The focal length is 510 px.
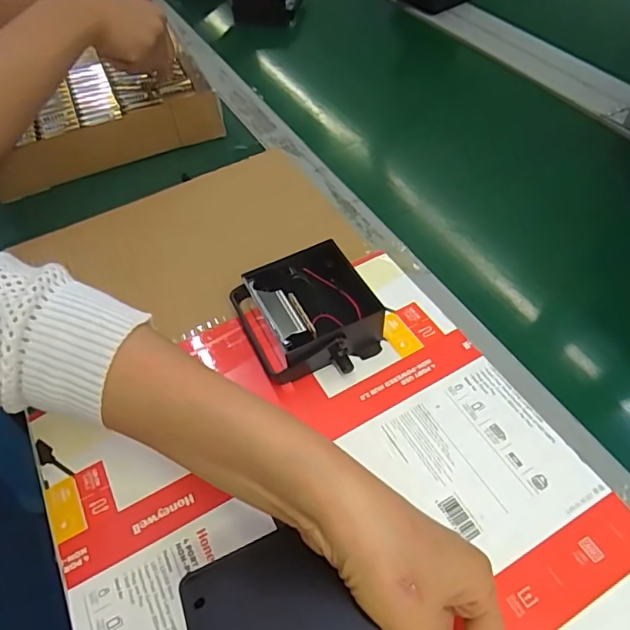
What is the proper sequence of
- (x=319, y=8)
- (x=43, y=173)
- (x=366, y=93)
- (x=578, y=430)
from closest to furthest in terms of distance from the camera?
(x=578, y=430), (x=43, y=173), (x=319, y=8), (x=366, y=93)

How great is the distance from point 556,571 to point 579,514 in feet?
0.13

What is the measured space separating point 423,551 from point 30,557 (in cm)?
70.1

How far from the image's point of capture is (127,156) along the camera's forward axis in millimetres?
562

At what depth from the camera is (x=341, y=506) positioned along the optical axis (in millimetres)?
225

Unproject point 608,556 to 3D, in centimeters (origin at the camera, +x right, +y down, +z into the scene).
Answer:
(17.0, 14.0, 29.4)

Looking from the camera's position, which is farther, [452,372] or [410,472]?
[452,372]

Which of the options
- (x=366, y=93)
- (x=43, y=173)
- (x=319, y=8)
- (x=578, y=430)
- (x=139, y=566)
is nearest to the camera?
(x=139, y=566)

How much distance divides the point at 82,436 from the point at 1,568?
50.7cm

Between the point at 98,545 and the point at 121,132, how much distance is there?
0.41 m

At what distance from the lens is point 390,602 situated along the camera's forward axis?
21.6cm

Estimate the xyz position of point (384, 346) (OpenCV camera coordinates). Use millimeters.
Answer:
(54, 25, 394)

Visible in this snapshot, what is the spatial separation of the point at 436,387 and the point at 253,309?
163 mm

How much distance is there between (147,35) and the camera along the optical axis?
537 millimetres

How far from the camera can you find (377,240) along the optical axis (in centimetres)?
46.8

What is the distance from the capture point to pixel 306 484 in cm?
22.9

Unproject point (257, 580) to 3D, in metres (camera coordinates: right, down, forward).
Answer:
(-0.030, 0.137, 0.261)

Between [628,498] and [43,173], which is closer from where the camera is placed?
[628,498]

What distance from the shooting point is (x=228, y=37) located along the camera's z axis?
2.897 feet

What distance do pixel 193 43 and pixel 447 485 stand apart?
2.343ft

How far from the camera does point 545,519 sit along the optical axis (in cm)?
30.9

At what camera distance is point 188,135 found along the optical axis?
0.57 metres

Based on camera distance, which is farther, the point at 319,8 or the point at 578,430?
the point at 319,8
